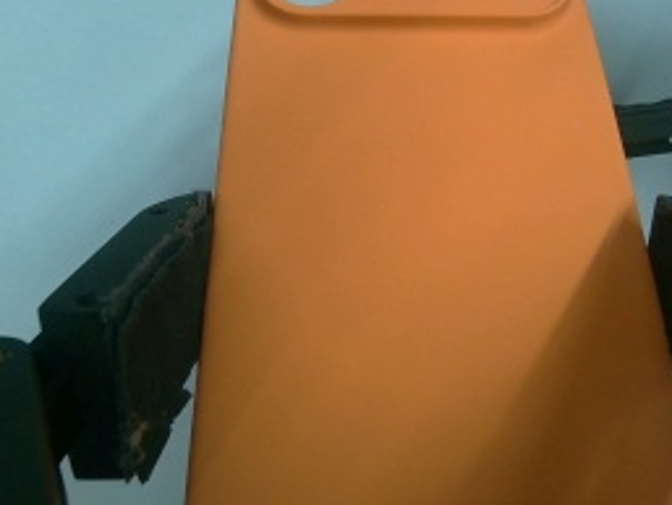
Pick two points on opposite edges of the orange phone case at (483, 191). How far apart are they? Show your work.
Physical span ~ 7.3 cm
Opposite edges: (218, 191), (631, 191)
Span in the image = 631 - 218 = 413 px
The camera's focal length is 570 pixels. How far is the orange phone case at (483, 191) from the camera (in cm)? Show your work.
Distance from the camera = focal length * physical span / span in the image = 570 * 7.3 / 413 = 10.1 cm
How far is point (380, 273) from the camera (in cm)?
9.3
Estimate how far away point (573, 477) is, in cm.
8.3
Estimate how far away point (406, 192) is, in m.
0.10
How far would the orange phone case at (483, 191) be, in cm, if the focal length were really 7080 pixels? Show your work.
Distance from the camera = focal length * physical span / span in the image = 7080 * 7.3 / 413 = 125.1 cm
